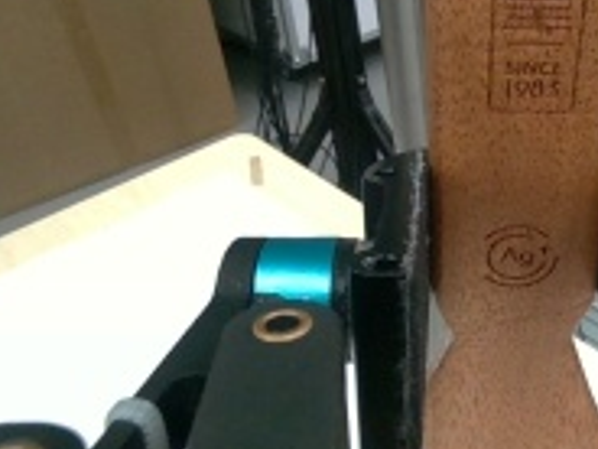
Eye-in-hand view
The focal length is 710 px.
Need the farther of pixel (596, 125) and pixel (43, 209) from the camera.
Answer:
pixel (43, 209)
Find the real distance, not the image one, between pixel (138, 105) and the spot seen at (534, 170). Report lengths in metres. Number only.
Answer:
2.13
quick check: the spot seen at (534, 170) or pixel (73, 209) closer to cam?
Answer:
spot seen at (534, 170)
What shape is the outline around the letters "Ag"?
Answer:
A broken circle
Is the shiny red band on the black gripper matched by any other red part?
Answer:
The shiny band on the gripper is actually turquoise blue, not red.
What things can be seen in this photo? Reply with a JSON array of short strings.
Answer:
["black gripper parts", "brown speckled object with printed marks", "white surface with a pale raised rim", "brown panel", "black stand or frame in the background", "grey pole"]
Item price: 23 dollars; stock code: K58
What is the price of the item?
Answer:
23 dollars
